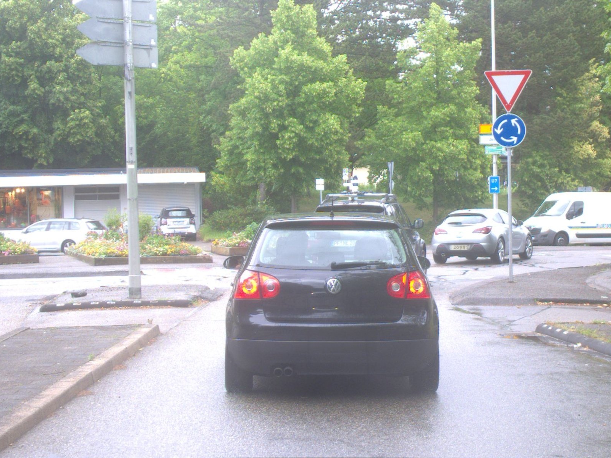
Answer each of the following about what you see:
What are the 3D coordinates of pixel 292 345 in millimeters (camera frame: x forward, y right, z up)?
(9837, -95, -872)

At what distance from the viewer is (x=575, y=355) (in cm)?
1330

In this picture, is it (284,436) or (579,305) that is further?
(579,305)

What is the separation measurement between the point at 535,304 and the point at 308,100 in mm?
38283

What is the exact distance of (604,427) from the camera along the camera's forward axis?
30.0ft

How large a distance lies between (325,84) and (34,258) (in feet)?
75.5

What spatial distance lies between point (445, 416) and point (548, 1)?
61234mm

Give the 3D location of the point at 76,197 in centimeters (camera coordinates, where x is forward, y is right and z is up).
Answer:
(6626, -1155, 160)

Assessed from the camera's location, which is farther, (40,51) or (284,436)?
(40,51)

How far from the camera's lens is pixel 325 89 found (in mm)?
56530

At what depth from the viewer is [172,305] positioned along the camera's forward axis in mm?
19790

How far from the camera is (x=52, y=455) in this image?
796 cm

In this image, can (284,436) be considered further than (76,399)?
No

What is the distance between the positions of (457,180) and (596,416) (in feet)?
173

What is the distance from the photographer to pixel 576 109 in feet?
207

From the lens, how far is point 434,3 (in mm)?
71398

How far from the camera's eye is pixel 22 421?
339 inches

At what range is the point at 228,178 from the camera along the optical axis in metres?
71.4

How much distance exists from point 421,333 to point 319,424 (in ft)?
3.76

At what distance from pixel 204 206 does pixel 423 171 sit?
501 inches

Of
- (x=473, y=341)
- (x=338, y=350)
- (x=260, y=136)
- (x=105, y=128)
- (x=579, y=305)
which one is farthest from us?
(x=105, y=128)

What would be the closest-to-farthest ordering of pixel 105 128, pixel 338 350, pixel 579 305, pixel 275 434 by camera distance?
pixel 275 434 < pixel 338 350 < pixel 579 305 < pixel 105 128

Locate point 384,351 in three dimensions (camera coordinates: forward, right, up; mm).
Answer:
(9796, 590, -911)
